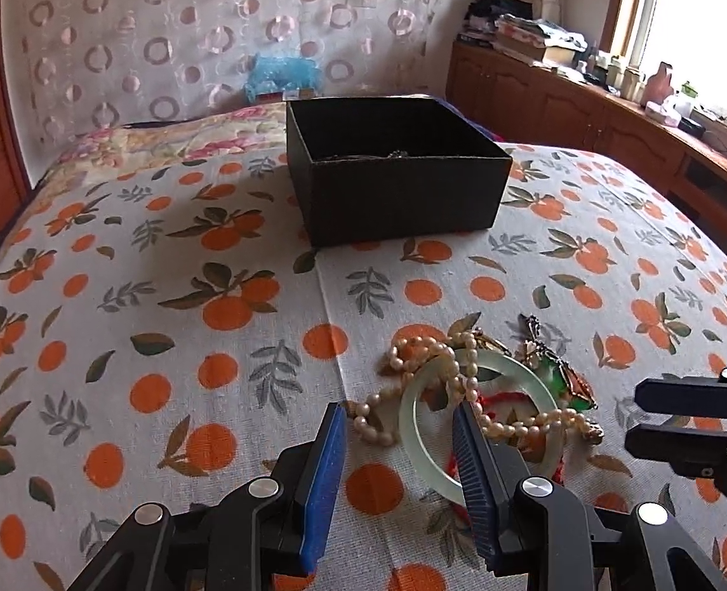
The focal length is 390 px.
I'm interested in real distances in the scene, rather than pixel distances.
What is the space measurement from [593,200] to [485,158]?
7.16 inches

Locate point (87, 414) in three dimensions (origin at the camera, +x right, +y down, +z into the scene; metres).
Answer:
(-0.130, 0.052, 0.142)

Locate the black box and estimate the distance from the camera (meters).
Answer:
[394, 183], 0.214 meters

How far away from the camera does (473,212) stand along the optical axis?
0.246m

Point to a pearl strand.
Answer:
(420, 350)

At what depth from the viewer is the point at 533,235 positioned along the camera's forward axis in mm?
263

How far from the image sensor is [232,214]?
0.257m

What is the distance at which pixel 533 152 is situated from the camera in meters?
0.386

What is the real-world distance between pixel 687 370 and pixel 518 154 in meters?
0.281

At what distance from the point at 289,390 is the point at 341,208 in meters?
0.105

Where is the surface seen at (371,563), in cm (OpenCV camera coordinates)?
(0.1, 9.2, 11.2)

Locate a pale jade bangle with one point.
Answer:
(409,424)

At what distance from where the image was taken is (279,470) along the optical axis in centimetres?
8.7

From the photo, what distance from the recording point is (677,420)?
0.149 m

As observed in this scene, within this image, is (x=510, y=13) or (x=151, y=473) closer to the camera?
(x=151, y=473)

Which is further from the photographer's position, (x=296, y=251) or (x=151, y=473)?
(x=296, y=251)

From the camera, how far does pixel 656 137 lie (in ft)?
3.249

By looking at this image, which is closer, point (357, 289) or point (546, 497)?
point (546, 497)

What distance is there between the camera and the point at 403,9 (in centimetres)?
167.6

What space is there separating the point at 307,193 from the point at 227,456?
14.8 cm
